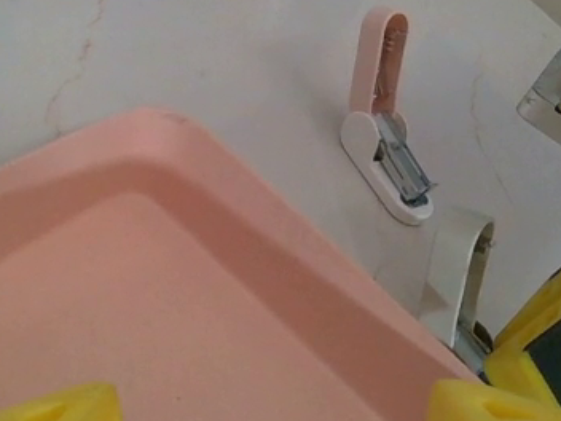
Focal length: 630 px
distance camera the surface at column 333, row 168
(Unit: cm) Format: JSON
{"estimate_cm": 32.9}

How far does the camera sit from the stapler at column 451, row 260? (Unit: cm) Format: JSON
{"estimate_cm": 23.6}

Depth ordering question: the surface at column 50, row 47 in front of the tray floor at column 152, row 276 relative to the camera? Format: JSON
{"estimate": false}

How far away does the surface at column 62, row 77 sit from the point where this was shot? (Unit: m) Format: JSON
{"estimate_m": 0.283}

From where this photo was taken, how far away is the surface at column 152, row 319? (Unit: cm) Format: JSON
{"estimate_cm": 22.8}

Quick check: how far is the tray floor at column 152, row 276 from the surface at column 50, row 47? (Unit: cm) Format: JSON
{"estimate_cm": 13.0}

